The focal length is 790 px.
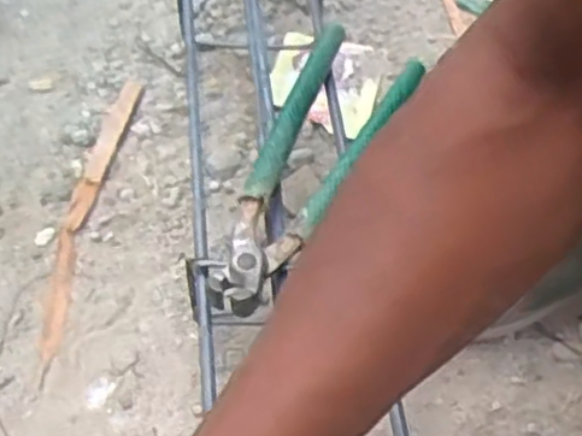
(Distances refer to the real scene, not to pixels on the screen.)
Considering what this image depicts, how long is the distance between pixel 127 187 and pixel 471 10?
1.208 ft

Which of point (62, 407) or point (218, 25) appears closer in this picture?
point (62, 407)

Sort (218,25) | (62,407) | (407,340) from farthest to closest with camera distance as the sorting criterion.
(218,25)
(62,407)
(407,340)

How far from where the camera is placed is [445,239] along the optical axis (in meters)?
0.282

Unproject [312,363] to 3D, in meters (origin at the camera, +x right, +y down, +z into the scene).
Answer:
(0.008, 0.052, 0.281)

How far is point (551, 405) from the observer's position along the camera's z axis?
1.680 feet

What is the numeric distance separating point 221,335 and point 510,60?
31.2 centimetres

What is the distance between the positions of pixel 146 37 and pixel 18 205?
8.38 inches

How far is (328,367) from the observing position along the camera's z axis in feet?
0.928

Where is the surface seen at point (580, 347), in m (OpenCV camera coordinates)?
(0.197, 0.088, 0.536)

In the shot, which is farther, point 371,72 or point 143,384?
point 371,72

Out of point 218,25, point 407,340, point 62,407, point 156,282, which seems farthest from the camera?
point 218,25

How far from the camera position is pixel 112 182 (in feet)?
2.019

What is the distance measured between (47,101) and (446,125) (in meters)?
0.467

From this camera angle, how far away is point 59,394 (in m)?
0.510

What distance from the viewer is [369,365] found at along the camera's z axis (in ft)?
0.950

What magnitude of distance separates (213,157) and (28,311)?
18.8 centimetres

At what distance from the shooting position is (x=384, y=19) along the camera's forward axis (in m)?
0.749

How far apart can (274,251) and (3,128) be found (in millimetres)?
297

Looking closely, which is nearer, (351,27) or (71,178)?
(71,178)

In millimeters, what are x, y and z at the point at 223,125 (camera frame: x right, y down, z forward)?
(-56, -77, 658)

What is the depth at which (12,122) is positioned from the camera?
64.7 cm

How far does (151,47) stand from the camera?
71.7 centimetres
